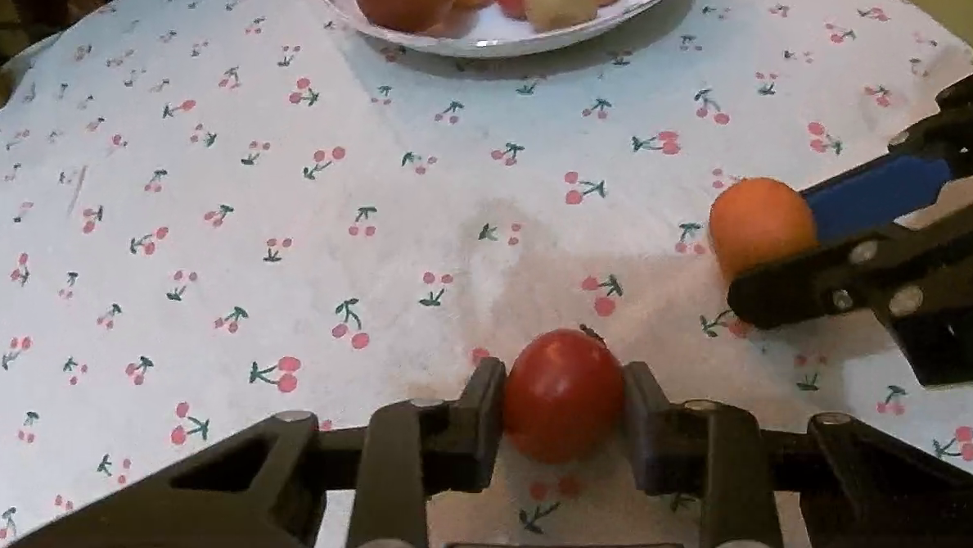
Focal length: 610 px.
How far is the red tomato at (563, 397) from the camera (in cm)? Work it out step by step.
Physical size: about 3.4 cm
Endpoints: (558, 463), (570, 329)
Size in pixels = sqrt((570 - 558)^2 + (463 - 329)^2) = 135 px
Distance = focal length * physical size / size in pixels = 610 * 3.4 / 135 = 15.4 cm
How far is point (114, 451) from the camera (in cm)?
14.8
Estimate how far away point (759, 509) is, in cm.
6.8
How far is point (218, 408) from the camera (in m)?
0.16
